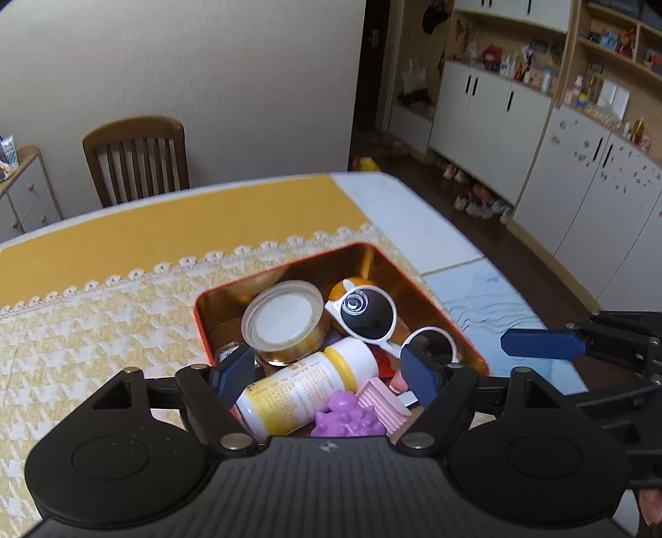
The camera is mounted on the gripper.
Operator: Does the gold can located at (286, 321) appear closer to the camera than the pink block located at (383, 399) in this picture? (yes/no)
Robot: no
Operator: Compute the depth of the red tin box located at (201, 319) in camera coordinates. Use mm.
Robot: 245 mm
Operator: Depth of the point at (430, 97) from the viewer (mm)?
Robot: 2484 mm
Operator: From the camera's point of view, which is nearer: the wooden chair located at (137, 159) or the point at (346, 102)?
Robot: the wooden chair located at (137, 159)
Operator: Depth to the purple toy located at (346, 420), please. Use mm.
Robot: 190 mm
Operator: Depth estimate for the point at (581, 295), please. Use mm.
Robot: 1421 mm
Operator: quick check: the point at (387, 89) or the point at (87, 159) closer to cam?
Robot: the point at (87, 159)
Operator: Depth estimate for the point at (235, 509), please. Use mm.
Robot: 40 mm
